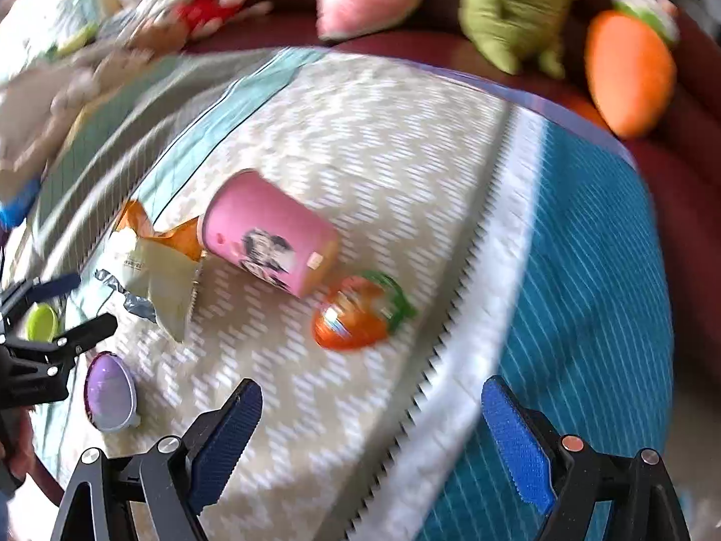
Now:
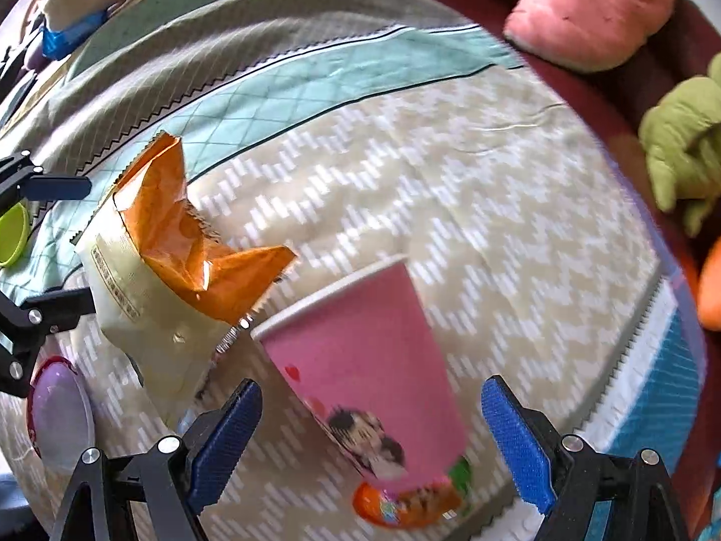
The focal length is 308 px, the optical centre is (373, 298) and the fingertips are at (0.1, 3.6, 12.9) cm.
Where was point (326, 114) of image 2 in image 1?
[211, 153]
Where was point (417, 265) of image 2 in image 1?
[287, 188]
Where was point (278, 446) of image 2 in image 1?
[250, 324]
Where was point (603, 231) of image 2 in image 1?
[427, 107]
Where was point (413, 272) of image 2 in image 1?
[286, 192]
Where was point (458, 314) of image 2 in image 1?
[326, 197]
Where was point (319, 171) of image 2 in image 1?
[219, 180]
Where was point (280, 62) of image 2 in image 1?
[174, 145]
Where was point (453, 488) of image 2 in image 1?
[372, 282]
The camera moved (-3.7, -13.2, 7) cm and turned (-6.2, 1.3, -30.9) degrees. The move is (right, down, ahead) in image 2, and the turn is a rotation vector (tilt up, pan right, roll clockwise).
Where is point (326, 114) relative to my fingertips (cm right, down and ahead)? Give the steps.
Match in image 1: (211, 153)
Lens distortion: too large to triangulate
Estimated depth ≈ 18.5 cm
Right of the camera ≈ -3.3 cm
Down from the camera ≈ -12.8 cm
Offset = (right, down, depth) - fingertips = (-3.3, -12.8, 18.5) - (0.1, 3.6, 12.9) = (-3.4, -16.4, 5.6) cm
Is that point where the fingertips would close? no
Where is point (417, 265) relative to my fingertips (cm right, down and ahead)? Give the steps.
Match in image 1: (287, 188)
Lens distortion: too large to triangulate
Estimated depth ≈ 17.4 cm
Right of the camera = (x - centre x) · depth / focal length = (417 - 373) · 17.4 / 308 = 2.5 cm
Down from the camera = (y - centre y) · depth / focal length = (265 - 298) · 17.4 / 308 = -1.9 cm
Offset = (right, down, depth) - fingertips = (2.5, -1.9, 17.4) - (0.1, 3.6, 12.9) = (2.4, -5.5, 4.5) cm
Is that point where the fingertips would close? no
